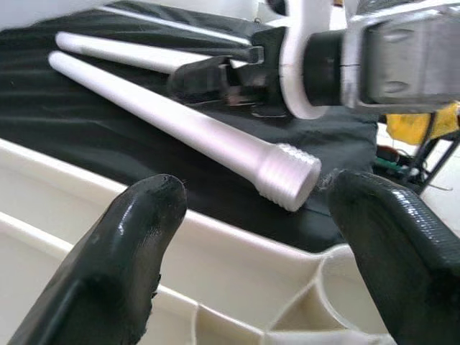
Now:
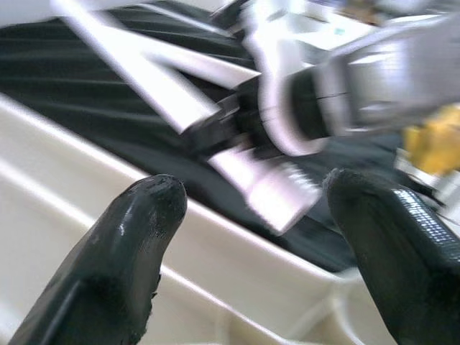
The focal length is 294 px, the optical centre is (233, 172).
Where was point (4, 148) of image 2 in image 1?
out of view
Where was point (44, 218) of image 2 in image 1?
out of view
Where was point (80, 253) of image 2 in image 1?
on the gripper
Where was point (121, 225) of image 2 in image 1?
on the gripper
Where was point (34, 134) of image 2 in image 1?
out of view
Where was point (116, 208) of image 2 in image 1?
on the gripper
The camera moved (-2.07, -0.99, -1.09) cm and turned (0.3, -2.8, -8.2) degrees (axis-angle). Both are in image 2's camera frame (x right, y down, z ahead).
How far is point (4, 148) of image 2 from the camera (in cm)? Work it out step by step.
Match in image 1: out of view, so can't triangulate
Estimated depth ≈ 28.5 cm
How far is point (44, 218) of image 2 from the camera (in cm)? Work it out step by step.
Match in image 1: out of view, so can't triangulate
Estimated depth ≈ 23.2 cm
